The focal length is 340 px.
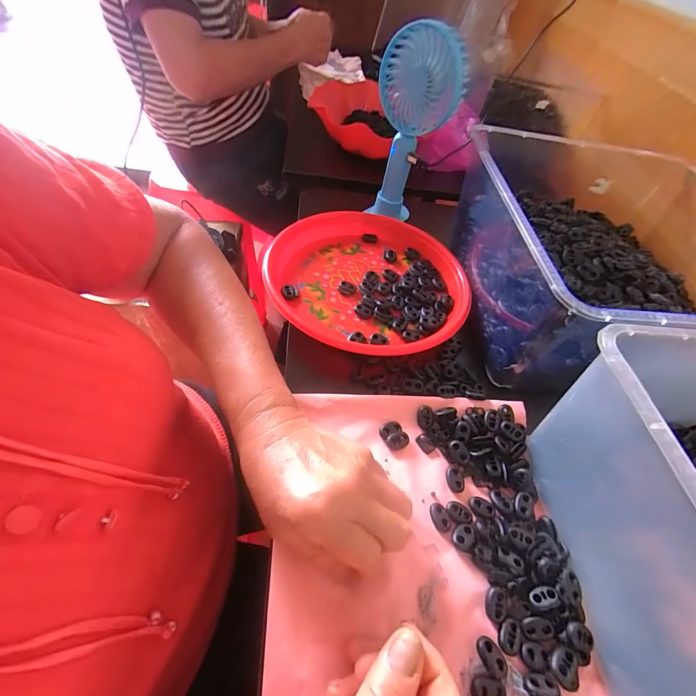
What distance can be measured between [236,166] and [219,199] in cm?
10.2

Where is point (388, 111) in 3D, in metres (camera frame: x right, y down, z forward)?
(0.051, -0.295, 0.421)

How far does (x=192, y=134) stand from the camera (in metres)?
0.764

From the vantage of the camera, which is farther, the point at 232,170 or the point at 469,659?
the point at 232,170

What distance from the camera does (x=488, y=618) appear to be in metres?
0.239

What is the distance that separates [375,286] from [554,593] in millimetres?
322

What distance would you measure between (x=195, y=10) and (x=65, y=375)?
703 millimetres

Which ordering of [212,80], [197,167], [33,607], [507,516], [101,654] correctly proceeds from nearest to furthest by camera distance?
[33,607], [101,654], [507,516], [212,80], [197,167]

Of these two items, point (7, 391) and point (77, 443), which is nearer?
point (7, 391)

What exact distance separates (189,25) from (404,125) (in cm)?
45.1

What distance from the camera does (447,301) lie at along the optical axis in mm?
403

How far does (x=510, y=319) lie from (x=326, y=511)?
0.255 m

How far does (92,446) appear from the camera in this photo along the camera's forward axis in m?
0.193

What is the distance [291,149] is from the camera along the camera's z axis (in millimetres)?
1155

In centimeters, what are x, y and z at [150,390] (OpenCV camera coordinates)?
(-13.6, 3.0, 23.3)

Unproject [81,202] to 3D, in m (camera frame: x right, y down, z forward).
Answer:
(-0.183, -0.100, 0.232)

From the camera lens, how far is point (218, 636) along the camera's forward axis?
0.428 meters

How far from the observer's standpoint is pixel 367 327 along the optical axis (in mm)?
373

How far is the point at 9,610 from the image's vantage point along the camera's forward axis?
0.153 meters

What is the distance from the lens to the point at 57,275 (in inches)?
8.72

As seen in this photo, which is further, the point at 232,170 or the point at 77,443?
the point at 232,170

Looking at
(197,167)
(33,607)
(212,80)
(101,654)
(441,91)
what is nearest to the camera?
(33,607)

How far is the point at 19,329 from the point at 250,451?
0.144 meters
